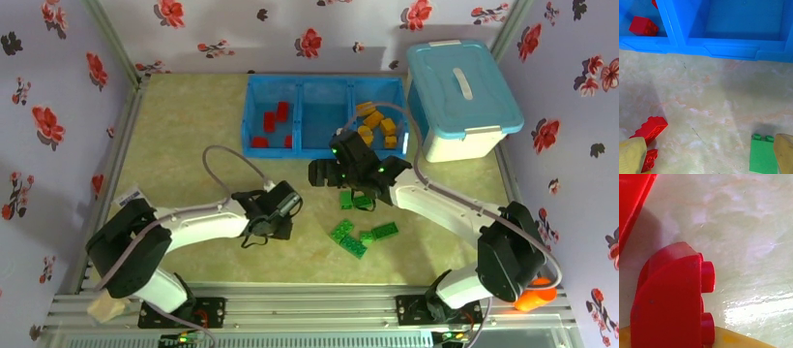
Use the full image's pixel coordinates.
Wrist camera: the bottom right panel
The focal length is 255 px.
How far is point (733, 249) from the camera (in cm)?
10.2
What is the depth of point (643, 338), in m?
0.071
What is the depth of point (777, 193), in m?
0.101
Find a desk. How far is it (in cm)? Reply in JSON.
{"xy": [787, 218], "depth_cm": 10.2}
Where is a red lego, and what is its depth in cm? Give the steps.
Pixel: (669, 312)
Edges: (630, 320), (713, 321)
Size in pixels = sqrt((713 - 630)^2 + (321 - 320)^2) = 83 px
Real size: about 2.5 cm
Distance = focal length * real size / size in pixels = 255 * 2.5 / 83 = 7.7 cm
